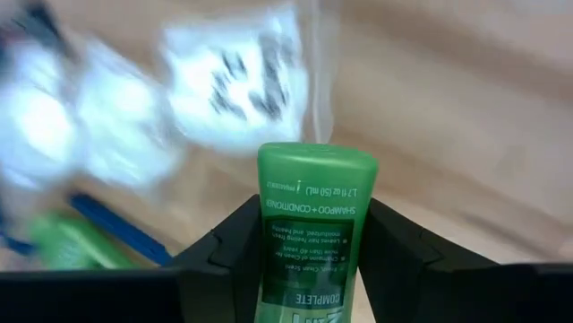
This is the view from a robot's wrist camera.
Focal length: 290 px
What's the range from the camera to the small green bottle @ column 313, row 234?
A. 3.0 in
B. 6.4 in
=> A
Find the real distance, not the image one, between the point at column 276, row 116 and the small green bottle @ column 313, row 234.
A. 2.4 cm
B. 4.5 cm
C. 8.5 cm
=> C
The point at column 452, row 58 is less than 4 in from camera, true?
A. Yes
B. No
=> B
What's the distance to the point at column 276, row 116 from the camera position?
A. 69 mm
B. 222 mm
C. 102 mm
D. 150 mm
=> D
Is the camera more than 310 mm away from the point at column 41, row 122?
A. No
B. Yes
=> A
